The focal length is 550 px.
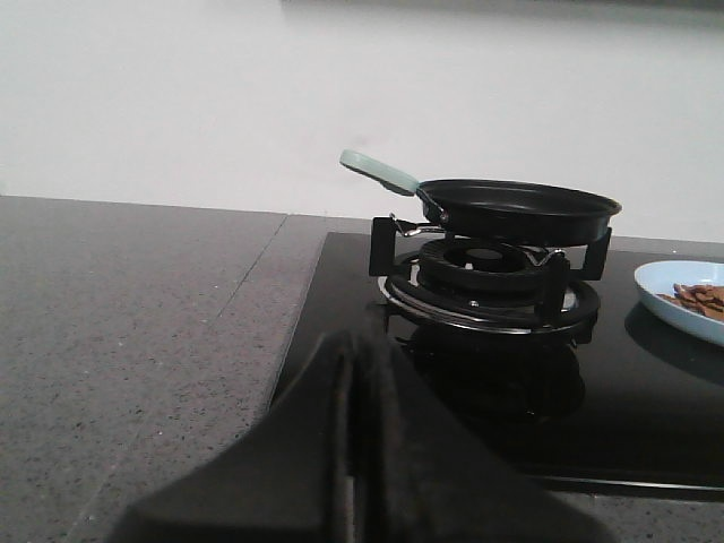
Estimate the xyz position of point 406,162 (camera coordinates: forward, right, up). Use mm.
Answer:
(728, 58, 110)

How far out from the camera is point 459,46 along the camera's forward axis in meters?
0.684

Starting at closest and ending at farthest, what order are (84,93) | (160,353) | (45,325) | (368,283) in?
1. (160,353)
2. (45,325)
3. (368,283)
4. (84,93)

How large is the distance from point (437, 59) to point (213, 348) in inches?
18.86

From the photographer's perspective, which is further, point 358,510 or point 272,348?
point 272,348

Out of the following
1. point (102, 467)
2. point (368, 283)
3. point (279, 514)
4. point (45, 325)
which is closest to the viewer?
point (279, 514)

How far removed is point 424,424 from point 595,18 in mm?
718

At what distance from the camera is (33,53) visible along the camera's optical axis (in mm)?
696

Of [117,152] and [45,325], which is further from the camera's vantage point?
[117,152]

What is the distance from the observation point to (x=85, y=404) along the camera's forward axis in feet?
0.976

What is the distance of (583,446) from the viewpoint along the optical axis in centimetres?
28.2

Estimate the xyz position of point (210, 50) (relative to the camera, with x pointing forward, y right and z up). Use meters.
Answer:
(0.691, -0.188, 0.243)

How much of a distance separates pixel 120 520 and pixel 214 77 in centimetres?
58.4

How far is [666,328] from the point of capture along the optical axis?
43.7 centimetres

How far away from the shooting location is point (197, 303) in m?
0.438

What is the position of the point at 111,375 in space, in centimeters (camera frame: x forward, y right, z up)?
(32.8, -14.8, -7.6)

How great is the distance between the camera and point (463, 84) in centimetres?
69.7

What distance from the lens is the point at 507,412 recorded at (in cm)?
30.8

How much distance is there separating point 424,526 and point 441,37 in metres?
0.694

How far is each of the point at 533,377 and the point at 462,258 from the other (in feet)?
0.424

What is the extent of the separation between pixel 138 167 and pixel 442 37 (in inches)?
16.77

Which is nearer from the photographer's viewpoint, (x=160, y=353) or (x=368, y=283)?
(x=160, y=353)

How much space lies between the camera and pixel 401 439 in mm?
72
